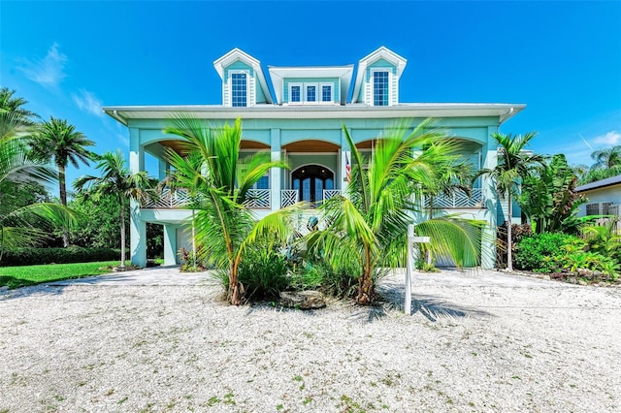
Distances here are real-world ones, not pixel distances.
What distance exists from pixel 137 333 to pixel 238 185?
2.94 m

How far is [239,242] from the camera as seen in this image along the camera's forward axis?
193 inches

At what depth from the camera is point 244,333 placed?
12.5ft

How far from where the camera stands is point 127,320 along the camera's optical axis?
4.45 metres

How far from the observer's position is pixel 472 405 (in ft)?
7.60

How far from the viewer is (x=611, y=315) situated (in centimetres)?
494

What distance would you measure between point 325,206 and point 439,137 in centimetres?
224

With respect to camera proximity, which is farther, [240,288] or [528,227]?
[528,227]

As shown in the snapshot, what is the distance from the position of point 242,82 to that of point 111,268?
34.8ft

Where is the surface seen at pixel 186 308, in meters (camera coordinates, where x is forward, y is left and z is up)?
(5.01, 2.49, -2.06)

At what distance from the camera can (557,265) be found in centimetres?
902

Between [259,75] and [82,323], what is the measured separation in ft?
41.9

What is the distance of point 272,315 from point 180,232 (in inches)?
416

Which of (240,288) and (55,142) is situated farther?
(55,142)

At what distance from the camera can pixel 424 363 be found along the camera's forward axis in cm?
305

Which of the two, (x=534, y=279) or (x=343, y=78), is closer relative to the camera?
(x=534, y=279)

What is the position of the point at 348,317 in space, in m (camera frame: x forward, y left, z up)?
(4.46, -0.69, -1.99)

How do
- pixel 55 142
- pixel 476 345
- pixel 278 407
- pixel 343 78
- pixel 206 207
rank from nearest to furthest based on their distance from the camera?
pixel 278 407 → pixel 476 345 → pixel 206 207 → pixel 343 78 → pixel 55 142

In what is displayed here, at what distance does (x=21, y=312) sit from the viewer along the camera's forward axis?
4895 mm

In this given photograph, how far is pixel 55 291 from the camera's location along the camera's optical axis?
6.54 m

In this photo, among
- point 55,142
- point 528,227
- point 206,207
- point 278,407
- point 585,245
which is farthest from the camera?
point 55,142

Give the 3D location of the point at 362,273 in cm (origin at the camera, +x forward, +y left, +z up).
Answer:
(491, -102, -133)

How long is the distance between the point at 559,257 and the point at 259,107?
501 inches
